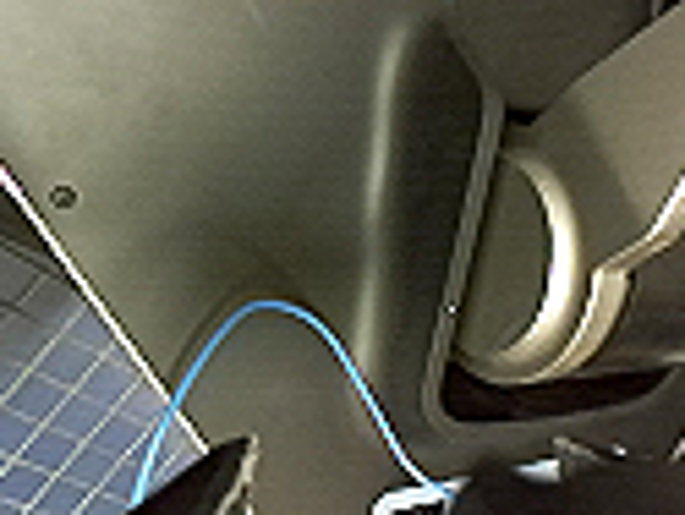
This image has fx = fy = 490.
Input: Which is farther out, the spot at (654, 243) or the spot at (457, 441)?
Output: The spot at (457, 441).
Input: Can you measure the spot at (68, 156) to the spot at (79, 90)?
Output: 1.0 in.
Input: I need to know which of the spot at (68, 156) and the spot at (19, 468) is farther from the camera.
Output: The spot at (19, 468).
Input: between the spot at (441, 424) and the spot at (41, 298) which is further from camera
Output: The spot at (41, 298).
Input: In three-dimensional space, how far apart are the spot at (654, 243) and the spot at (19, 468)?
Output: 25.0 in.
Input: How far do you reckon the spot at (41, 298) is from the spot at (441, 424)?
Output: 16.7 in.
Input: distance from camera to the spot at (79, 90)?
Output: 7.4 in.
